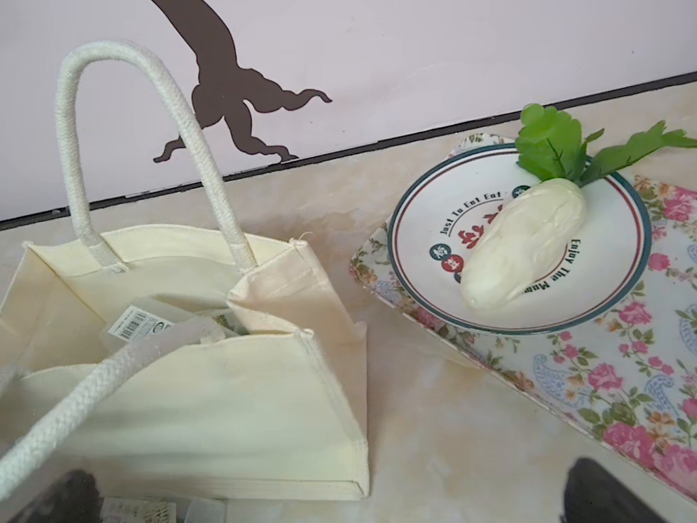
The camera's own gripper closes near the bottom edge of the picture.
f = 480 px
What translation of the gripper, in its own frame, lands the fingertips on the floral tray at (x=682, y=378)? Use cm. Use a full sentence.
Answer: Using the gripper's own axes, the move from the fingertips to the floral tray at (x=682, y=378) is 22.4 centimetres right, 13.3 centimetres down and 17.2 centimetres forward.
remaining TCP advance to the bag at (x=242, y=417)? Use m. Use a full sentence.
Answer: The axial distance from the jaws to the bag at (x=242, y=417) is 0.135 metres.
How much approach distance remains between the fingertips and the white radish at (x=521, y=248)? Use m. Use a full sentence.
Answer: The forward offset of the white radish at (x=521, y=248) from the gripper's fingertips along the gripper's pointing direction is 0.242 metres.
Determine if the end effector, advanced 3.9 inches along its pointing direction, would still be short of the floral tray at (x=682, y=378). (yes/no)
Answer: yes
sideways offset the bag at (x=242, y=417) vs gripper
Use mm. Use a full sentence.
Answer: The off-center distance of the bag at (x=242, y=417) from the gripper centerline is 53 millimetres left.
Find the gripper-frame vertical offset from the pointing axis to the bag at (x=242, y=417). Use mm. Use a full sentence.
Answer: For the arm to point straight at the bag at (x=242, y=417), its up/down shift in the gripper's frame is 128 millimetres down.
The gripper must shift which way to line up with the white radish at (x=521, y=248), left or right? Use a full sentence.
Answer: The white radish at (x=521, y=248) is positioned to the gripper's right.
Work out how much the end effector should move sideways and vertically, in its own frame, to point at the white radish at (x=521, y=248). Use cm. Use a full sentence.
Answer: Aligning the claw with the white radish at (x=521, y=248) in the gripper's own frame takes 13.6 centimetres right and 8.3 centimetres down.
